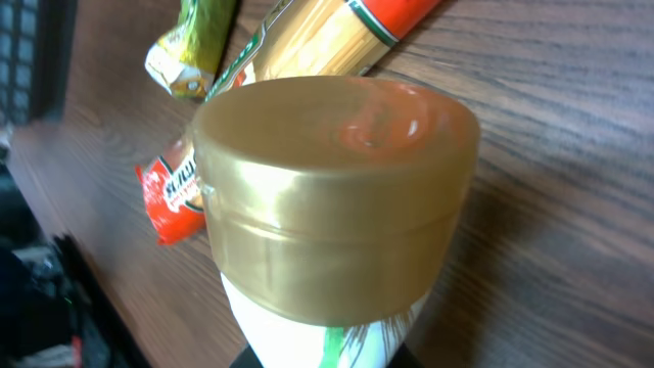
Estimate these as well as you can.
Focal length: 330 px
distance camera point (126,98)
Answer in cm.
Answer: 39.1 centimetres
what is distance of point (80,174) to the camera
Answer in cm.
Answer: 48.3 centimetres
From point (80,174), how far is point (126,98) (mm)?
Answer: 177 millimetres
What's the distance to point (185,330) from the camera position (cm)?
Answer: 32.0 centimetres
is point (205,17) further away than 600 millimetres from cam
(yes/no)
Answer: no
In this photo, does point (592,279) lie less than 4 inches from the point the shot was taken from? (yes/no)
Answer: no
